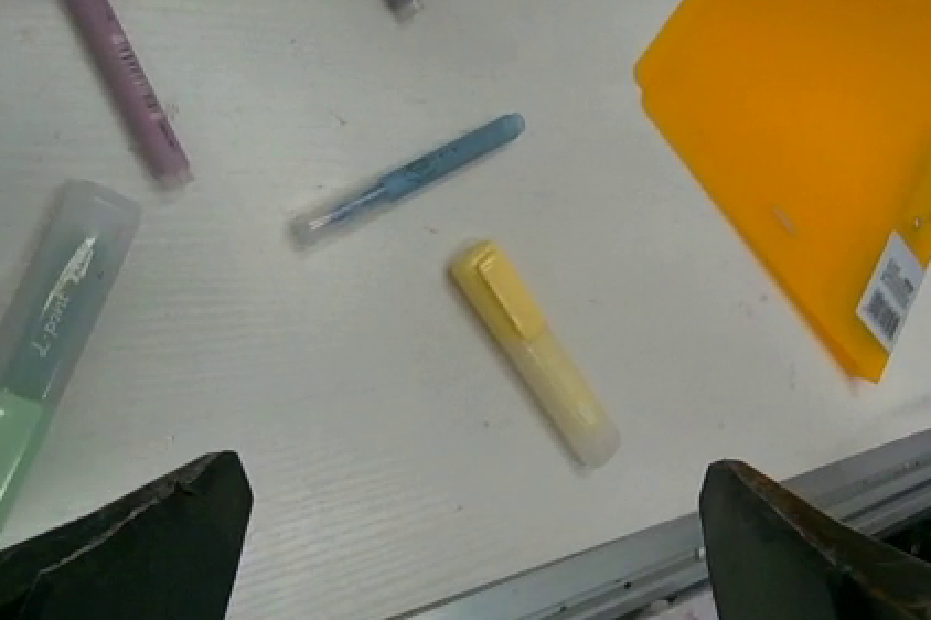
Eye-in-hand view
Horizontally, the pink-purple pen at x=124, y=76 is offset from the gripper to the left.
The off-center distance of the green highlighter at x=40, y=340 from the gripper centerline is 14 cm left.
Measured at the fingertips, my distance to the yellow highlighter at x=482, y=268 is 22 cm.
The pink-purple pen at x=124, y=76 lies ahead of the gripper tips, along the gripper axis, by 18 cm.
